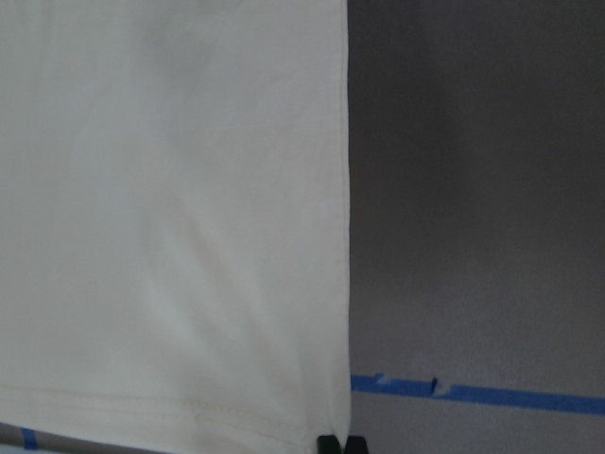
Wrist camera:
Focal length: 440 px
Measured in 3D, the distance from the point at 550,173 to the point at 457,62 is 67 mm.
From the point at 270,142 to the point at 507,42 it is 115 mm.
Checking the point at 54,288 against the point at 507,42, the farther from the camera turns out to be the point at 54,288.
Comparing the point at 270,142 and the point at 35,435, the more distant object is the point at 35,435.
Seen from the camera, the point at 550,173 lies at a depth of 201 mm.
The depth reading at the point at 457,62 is 195 mm.
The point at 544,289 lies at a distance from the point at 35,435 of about 321 mm.
